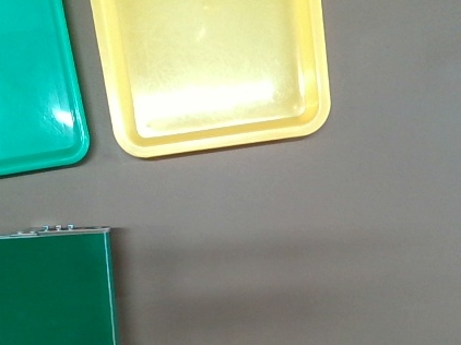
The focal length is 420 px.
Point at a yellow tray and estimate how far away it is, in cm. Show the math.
Pixel: (214, 58)
Edges: (102, 67), (324, 46)
Span in pixels = √((324 - 102)² + (67 - 46)²) = 223 px
Actual span ≈ 26.2 cm
Depth = focal length × actual span / span in pixels = 420 × 26.2 / 223 = 49.3 cm
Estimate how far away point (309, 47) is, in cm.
50.1
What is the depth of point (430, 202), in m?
0.548
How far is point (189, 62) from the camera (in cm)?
51.8
